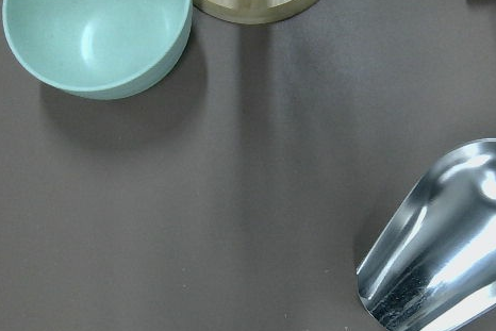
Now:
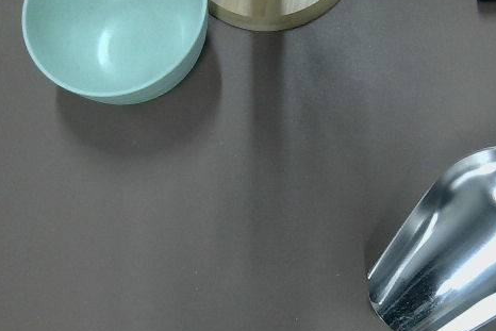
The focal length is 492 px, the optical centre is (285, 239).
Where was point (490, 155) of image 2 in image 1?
[478, 148]
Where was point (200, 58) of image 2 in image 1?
[185, 51]
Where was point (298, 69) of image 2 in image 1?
[285, 62]
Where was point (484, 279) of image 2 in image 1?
[475, 272]
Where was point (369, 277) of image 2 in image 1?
[358, 272]
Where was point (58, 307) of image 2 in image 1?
[43, 305]
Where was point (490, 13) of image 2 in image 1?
[478, 4]
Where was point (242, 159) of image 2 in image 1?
[229, 154]
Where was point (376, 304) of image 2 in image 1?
[365, 300]
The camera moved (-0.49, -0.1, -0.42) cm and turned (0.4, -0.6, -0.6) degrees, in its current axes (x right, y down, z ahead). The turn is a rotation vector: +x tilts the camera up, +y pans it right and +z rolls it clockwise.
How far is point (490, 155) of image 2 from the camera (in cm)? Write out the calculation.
In image 1: (478, 148)
Lens distortion: small
Corrected for the turn = (478, 148) rotated by (-0.4, 0.6, 0.6) degrees = (485, 153)
Shift in x = 485 - 490 = -5 px, too small to triangulate
Estimated depth ~ 32.3 cm
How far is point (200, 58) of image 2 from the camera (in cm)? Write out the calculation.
In image 1: (185, 51)
Lens distortion: small
Corrected for the turn = (185, 51) rotated by (-0.4, 0.6, 0.6) degrees = (193, 54)
Shift in x = 193 - 200 = -7 px, too small to triangulate
Estimated depth ~ 39.5 cm
